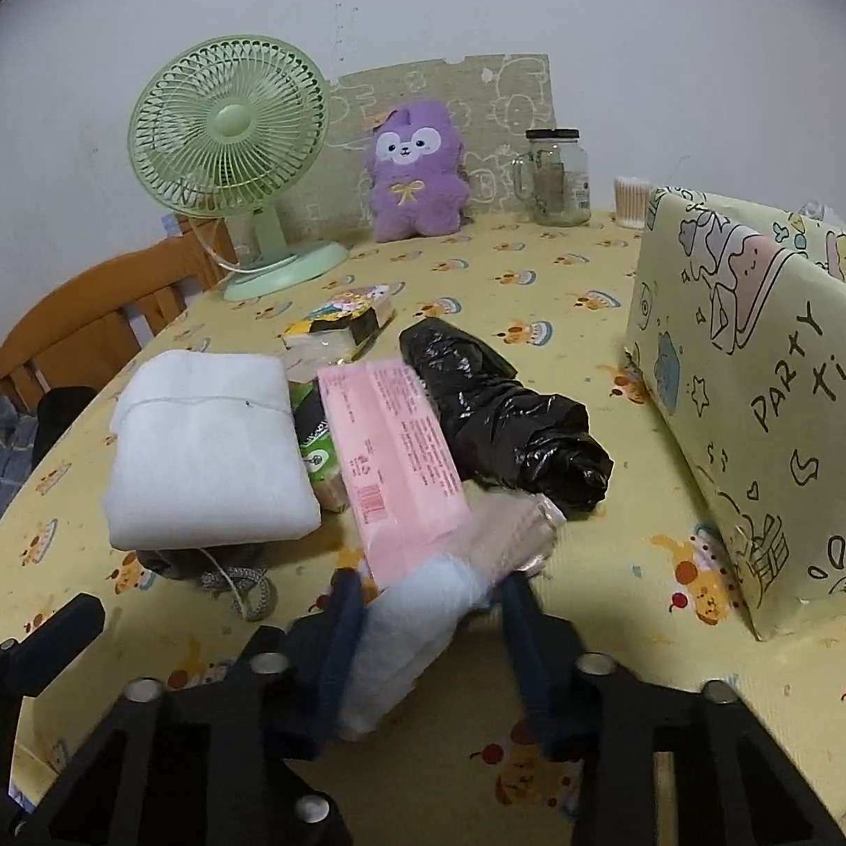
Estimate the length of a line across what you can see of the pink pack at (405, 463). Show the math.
Actual size ≈ 3.9 cm
Opposite edges: (344, 481), (449, 451)
Apparent size = √((449 - 344)² + (481 - 451)²) = 109 px
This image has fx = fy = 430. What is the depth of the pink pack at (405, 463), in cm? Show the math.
Depth = focal length × actual size / apparent size = 430 × 3.9 / 109 = 15.4 cm
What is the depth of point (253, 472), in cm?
12.9
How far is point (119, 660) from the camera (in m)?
0.125
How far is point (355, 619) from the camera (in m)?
0.102
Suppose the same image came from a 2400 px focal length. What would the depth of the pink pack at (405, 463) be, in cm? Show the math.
Depth = focal length × actual size / apparent size = 2400 × 3.9 / 109 = 85.9 cm
